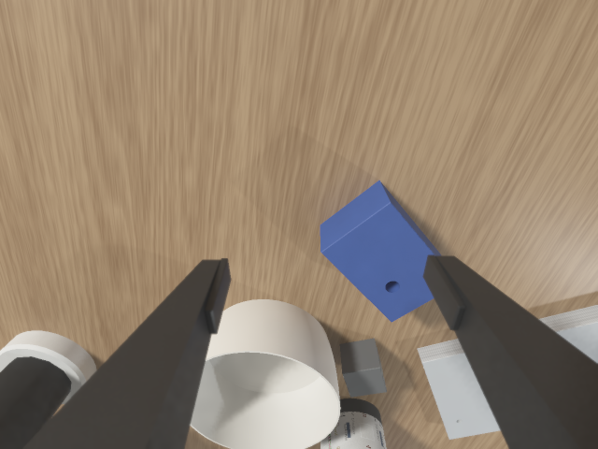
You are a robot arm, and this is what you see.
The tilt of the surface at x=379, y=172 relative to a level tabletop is 0 degrees.
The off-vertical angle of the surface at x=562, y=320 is 0 degrees.
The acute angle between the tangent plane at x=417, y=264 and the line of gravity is 90 degrees.
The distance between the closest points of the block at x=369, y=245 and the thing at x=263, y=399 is 6.0 cm.
